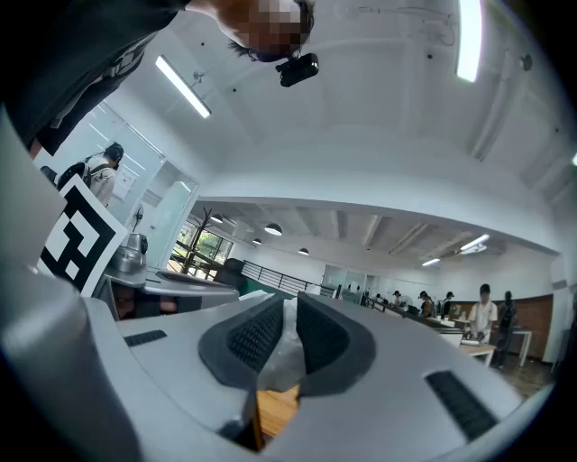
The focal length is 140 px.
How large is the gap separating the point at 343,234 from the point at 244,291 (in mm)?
4865

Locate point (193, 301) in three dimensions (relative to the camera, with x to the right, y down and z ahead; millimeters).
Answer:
(-79, 60, 89)

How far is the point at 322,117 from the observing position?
1982mm

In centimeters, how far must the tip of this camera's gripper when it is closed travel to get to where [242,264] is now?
167.1

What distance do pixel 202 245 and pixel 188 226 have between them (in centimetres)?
141.3

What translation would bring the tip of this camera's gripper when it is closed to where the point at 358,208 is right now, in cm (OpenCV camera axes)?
(82.3, -28.2, 140.2)

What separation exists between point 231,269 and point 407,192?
92.10 inches

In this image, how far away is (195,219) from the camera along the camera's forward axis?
467.9cm

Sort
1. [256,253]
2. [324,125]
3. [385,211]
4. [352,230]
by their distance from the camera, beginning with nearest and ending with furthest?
[385,211] → [324,125] → [352,230] → [256,253]

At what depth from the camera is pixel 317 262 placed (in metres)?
6.015

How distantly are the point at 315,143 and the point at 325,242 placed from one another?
4709 millimetres

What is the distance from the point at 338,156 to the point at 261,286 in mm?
2065

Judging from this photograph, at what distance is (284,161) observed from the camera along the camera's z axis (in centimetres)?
220.2

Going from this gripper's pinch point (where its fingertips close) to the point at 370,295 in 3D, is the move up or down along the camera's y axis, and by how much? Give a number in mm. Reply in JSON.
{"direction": "down", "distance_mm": 2749}

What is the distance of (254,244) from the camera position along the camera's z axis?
6.803 metres

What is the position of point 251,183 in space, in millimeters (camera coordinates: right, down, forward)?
(-682, -781, 2266)

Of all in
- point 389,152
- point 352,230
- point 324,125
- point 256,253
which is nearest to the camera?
point 389,152

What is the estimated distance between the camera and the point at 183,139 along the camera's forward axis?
217.2 centimetres

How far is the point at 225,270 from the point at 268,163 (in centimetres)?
192.2

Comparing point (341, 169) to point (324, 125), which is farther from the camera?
point (324, 125)

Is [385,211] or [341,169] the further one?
[341,169]

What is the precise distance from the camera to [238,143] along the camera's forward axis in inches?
112.76

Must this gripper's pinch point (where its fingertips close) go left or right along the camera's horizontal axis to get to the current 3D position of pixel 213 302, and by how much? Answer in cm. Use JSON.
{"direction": "left", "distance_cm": 6.5}

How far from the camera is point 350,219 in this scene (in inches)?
171.95

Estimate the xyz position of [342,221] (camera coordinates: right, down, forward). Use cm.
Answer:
(187.0, -23.6, 466.8)

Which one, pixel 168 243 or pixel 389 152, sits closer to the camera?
pixel 389 152

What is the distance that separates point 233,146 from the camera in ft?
9.699
